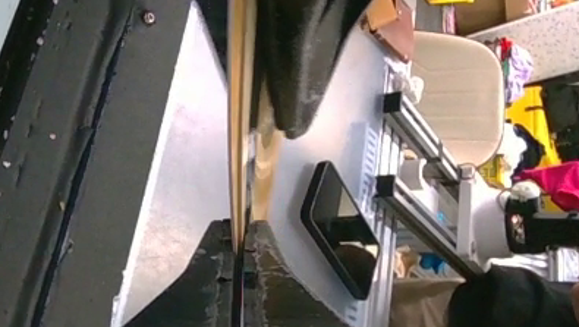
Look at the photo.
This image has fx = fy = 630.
Is point <436, 47> farther from the camera than point <41, 96>, or is it the other way around? Return JSON.
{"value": "point <436, 47>"}
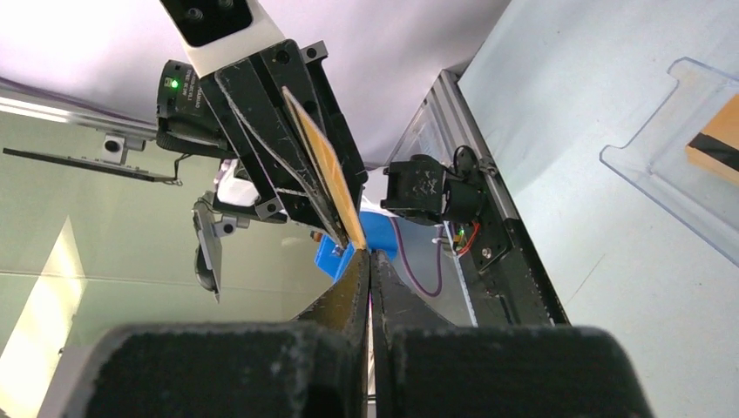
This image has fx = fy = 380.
Is point <307, 166> farther from the camera than point <200, 266>, or is it the other way around? Return JSON.
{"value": "point <200, 266>"}
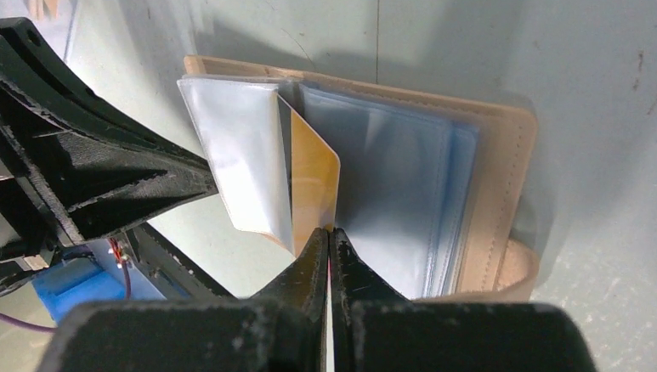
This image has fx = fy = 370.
Is point <417, 284> farther from the camera than point <597, 198>, or is it the other way around? Return JSON.
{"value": "point <417, 284>"}
